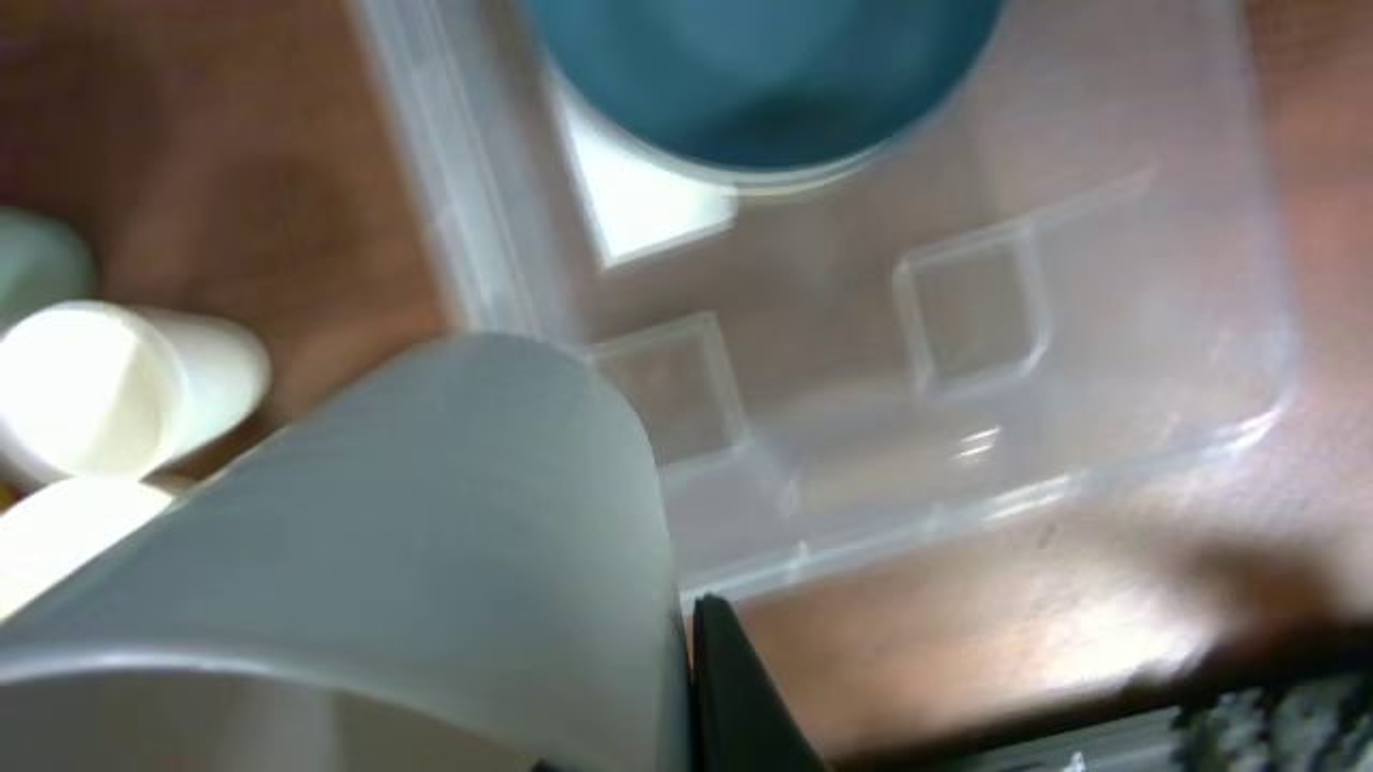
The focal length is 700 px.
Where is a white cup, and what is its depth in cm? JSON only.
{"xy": [131, 384], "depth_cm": 34.6}
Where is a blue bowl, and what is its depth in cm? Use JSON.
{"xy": [756, 84], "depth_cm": 33.2}
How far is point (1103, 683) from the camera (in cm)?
40.5
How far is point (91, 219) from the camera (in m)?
0.36
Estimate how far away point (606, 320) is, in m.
0.37
